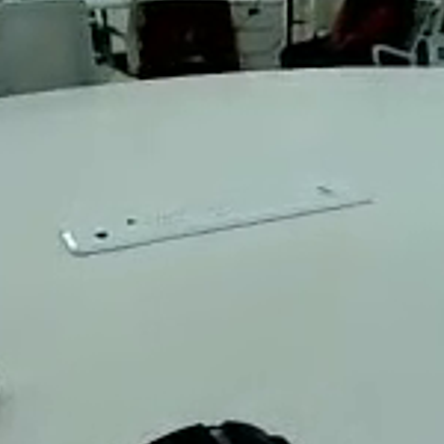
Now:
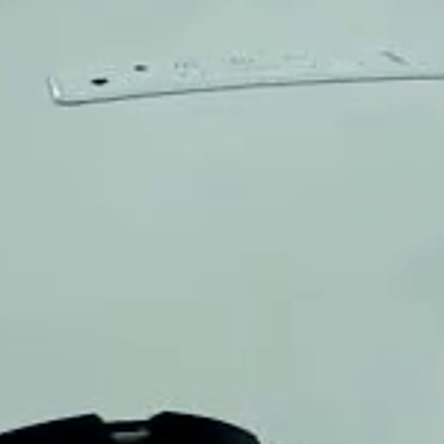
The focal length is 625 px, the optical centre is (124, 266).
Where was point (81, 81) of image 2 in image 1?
[87, 234]
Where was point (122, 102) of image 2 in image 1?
[128, 250]
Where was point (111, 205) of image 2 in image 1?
[137, 332]
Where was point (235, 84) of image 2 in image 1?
[206, 229]
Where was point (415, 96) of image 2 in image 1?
[346, 223]
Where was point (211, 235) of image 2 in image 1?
[210, 347]
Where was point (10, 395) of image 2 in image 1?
out of view
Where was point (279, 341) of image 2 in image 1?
[267, 410]
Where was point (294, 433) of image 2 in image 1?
out of view
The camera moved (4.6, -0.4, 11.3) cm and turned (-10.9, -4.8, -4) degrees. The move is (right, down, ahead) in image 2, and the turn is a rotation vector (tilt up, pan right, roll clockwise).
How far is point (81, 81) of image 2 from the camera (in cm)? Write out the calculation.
In image 1: (87, 234)
Lens distortion: too large to triangulate
Estimated depth ≈ 39.2 cm
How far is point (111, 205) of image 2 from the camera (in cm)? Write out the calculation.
In image 1: (137, 332)
Lens distortion: small
With the camera's turn undone = (137, 332) rotated by (10.9, 4.8, 4) degrees = (189, 215)
Shift in x = 189 - 111 = 78 px
Pixels from centre = 189 - 124 = 65 px
Depth = (focal length * move right - pixels from centre * move ahead) / shift = (625 * 4.6 - 65 * 11.3) / 78 = (2875 - 734.5) / 78 = 2140.5 / 78 = 27.4 cm
